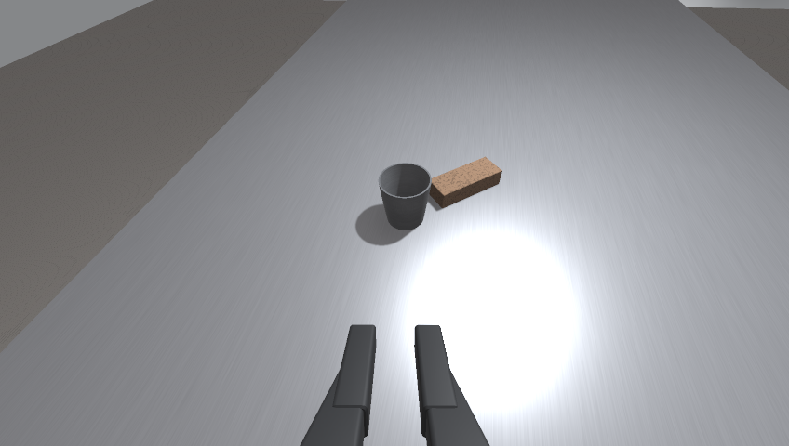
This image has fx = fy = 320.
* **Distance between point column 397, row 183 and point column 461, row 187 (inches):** 3.7
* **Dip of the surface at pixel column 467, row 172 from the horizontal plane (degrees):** 0
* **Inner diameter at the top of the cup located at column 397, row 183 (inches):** 2.6
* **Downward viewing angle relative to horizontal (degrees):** 49
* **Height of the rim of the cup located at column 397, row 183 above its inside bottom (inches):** 2.6
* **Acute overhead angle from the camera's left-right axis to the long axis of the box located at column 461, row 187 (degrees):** 29
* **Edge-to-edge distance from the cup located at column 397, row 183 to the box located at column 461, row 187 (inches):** 1.0
